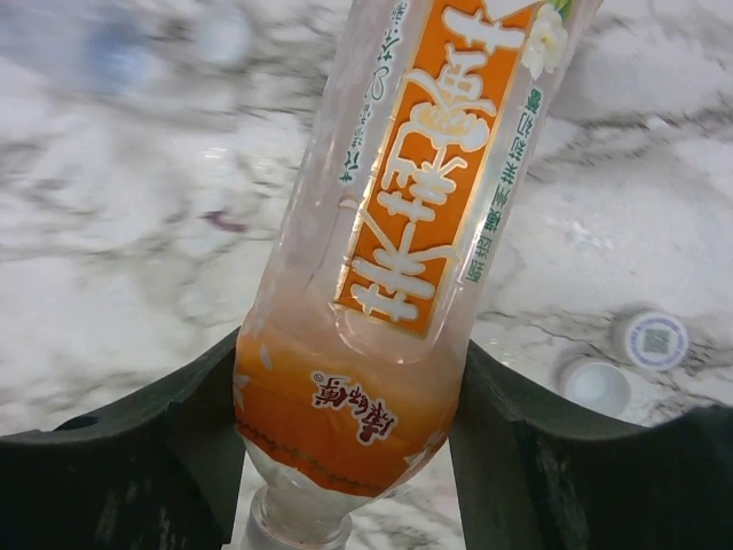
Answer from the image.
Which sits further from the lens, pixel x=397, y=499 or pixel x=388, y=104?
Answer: Pixel x=397, y=499
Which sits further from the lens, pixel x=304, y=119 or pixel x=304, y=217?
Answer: Pixel x=304, y=119
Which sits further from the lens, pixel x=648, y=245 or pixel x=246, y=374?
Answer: Pixel x=648, y=245
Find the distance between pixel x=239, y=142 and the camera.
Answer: 25.2 cm
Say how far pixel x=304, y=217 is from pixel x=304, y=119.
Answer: 16.3 cm
